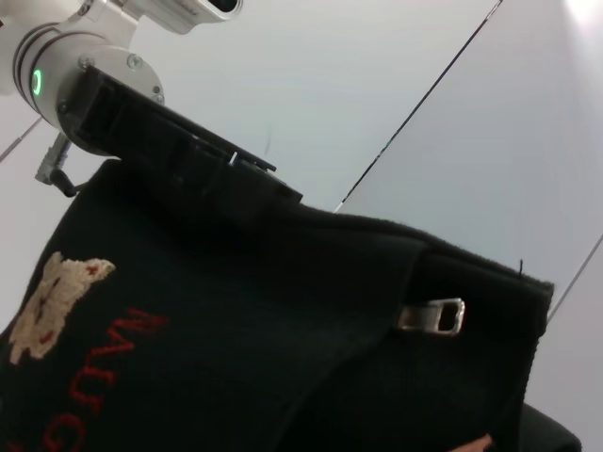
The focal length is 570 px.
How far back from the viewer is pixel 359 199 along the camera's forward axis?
817 mm

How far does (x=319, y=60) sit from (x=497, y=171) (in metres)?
0.27

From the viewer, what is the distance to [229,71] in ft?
2.28

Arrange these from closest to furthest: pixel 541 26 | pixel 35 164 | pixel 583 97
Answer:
1. pixel 35 164
2. pixel 583 97
3. pixel 541 26

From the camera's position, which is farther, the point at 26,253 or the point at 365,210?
the point at 365,210

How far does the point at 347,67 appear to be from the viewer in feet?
2.58

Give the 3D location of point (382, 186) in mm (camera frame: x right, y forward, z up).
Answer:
(105, 806, 57)

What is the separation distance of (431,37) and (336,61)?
0.571 feet

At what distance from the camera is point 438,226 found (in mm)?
703

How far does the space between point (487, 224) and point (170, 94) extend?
39.8cm

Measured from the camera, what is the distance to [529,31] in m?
0.84

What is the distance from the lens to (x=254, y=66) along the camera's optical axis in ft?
2.33

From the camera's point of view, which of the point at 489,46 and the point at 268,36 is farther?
the point at 489,46

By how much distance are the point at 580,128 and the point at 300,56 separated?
0.35 metres

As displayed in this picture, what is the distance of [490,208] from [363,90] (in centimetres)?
25.5

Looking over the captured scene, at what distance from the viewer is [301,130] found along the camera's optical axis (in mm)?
769

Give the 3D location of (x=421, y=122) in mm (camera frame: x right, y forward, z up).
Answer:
(169, 850, 156)

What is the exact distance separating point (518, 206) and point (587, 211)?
0.242 feet

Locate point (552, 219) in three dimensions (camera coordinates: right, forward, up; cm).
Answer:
(26.6, 62.4, 0.8)

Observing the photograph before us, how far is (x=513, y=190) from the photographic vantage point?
26.66 inches

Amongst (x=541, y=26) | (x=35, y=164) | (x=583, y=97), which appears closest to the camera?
(x=35, y=164)

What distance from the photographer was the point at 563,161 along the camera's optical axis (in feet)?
2.19

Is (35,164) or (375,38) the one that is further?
(375,38)
